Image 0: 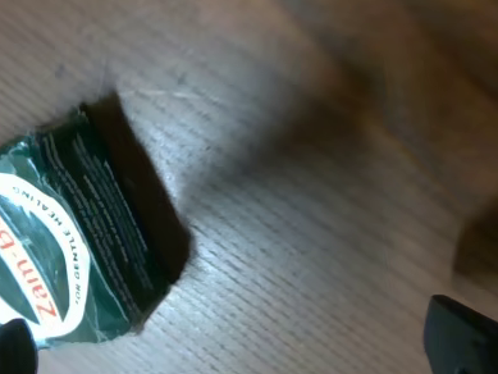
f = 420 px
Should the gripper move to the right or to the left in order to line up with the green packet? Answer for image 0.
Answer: left
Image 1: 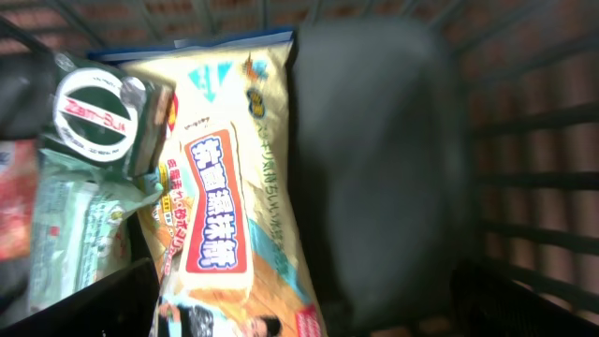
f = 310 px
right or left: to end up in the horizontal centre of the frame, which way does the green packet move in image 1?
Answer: right
